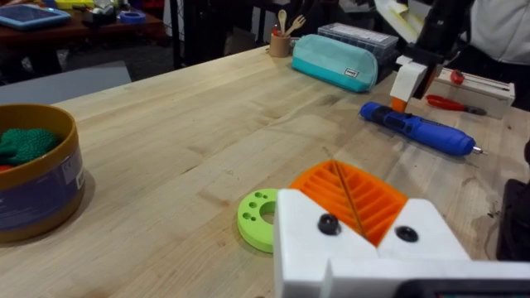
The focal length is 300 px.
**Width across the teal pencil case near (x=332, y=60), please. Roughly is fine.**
0.10 metres

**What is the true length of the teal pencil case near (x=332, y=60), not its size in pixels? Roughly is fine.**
0.22 metres

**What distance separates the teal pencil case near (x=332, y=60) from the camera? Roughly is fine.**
0.72 metres

